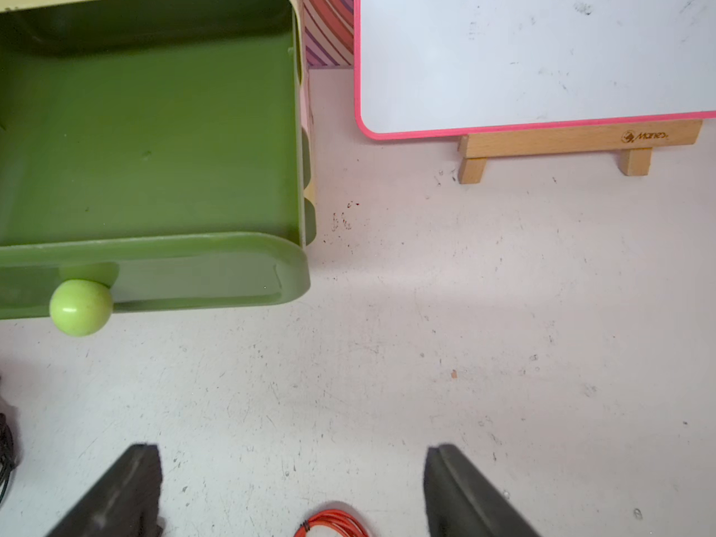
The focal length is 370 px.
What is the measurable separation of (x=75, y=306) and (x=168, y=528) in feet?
0.623

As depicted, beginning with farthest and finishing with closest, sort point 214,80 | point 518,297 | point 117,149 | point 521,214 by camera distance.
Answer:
point 521,214 → point 518,297 → point 214,80 → point 117,149

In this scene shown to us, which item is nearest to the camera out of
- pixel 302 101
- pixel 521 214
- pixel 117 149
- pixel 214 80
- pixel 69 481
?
pixel 302 101

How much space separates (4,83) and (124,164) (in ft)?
0.322

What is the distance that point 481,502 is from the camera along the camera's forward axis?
78 millimetres

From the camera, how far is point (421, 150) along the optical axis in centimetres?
43.4

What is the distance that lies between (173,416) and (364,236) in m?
0.227

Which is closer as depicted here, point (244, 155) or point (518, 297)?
point (244, 155)

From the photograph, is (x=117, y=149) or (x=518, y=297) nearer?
(x=117, y=149)

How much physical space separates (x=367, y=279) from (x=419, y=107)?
157mm

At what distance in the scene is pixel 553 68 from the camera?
13.98 inches

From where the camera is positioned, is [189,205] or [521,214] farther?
[521,214]

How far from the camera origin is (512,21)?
13.15 inches

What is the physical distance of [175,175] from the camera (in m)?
0.202

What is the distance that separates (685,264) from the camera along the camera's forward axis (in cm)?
37.1

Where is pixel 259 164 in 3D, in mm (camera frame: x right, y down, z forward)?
(-57, -55, 205)

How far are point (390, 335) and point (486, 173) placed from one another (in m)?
0.202

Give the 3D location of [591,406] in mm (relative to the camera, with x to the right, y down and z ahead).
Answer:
(166, 93, 309)

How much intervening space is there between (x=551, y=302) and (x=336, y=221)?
0.660 ft

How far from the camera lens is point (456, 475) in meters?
0.086

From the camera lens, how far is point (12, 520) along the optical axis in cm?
24.5

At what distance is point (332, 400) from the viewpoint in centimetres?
30.0

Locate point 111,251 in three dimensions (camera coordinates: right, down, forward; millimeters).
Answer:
(-96, -6, 131)
